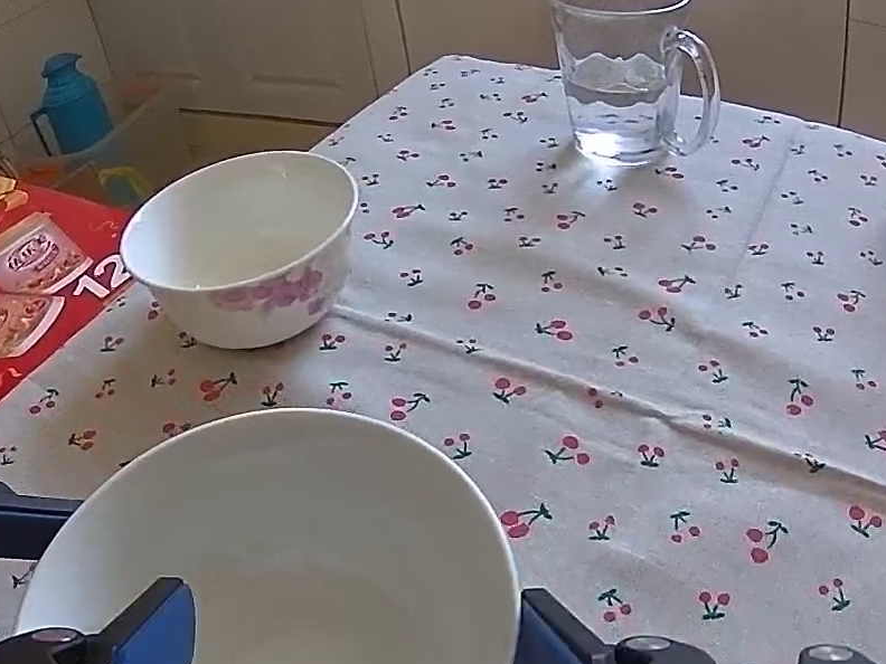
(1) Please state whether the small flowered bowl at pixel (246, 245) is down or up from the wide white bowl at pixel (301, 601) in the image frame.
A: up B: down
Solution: A: up
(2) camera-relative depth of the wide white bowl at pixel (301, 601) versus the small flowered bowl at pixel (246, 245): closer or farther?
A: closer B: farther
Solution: A: closer
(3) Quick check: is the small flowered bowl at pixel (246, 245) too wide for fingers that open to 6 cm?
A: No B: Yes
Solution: B: Yes
